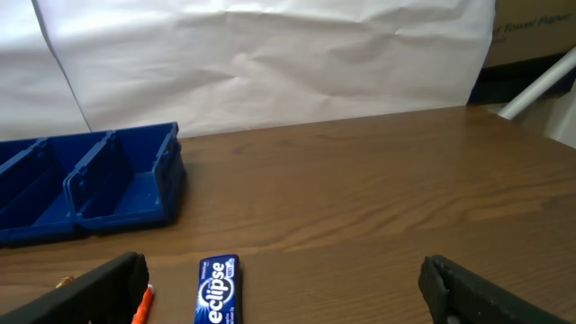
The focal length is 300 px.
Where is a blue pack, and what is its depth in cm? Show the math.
Location: (219, 307)
Opposite edges: (198, 289), (240, 289)
Span in the image = 240 − 198 = 42 px
Physical span ≈ 3.8 cm
Distance from the camera = focal length × physical span ÷ span in the image = 300 × 3.8 ÷ 42 = 27.1 cm
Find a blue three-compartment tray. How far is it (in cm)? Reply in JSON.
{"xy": [94, 181], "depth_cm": 37.0}
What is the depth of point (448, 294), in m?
0.084
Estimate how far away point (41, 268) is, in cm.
32.7
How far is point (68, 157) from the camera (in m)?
0.457
